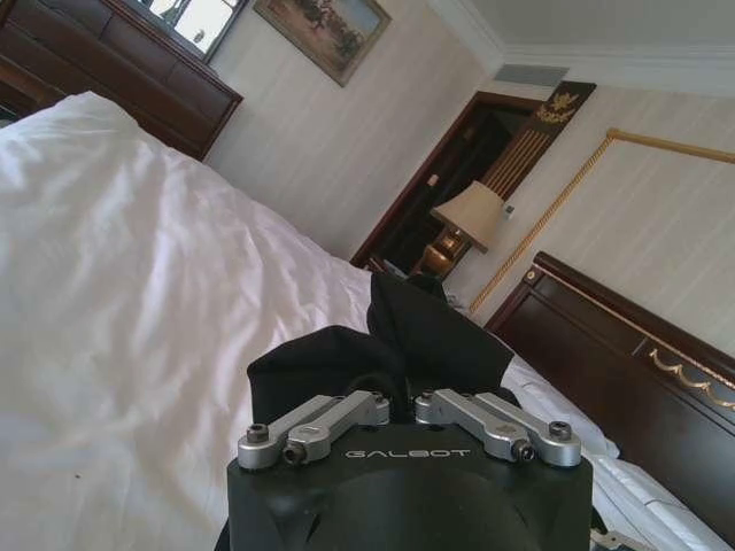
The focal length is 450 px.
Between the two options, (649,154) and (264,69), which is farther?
(264,69)

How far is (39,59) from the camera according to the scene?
2344mm

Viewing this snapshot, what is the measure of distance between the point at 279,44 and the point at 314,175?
0.965 meters

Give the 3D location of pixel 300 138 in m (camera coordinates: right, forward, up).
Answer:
(-0.533, 3.497, 1.110)

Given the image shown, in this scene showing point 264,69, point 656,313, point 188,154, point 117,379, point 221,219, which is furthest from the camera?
point 264,69

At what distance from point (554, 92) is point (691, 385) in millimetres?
2157

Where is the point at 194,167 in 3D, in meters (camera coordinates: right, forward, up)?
(-0.517, 1.338, 0.341)

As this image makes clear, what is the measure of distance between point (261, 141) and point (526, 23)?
6.918 feet

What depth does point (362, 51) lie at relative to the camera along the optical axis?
3365 millimetres

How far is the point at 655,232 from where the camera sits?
213.2 cm

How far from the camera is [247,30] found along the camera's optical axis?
3.056 meters

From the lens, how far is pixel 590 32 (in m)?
2.855

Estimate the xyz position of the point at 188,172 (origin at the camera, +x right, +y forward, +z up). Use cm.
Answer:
(-49.7, 124.4, 30.1)

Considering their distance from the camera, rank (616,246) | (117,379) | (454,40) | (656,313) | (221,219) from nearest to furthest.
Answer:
(117,379)
(221,219)
(656,313)
(616,246)
(454,40)

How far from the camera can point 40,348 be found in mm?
373

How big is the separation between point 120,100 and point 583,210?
267.1 centimetres

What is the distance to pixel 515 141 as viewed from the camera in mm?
3139

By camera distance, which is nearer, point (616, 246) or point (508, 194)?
point (616, 246)

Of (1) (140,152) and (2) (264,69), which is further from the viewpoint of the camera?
(2) (264,69)

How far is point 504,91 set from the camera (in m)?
3.550

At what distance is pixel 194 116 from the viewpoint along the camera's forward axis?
272.9 centimetres

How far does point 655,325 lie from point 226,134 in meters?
2.930

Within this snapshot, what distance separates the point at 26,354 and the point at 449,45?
387.5 centimetres
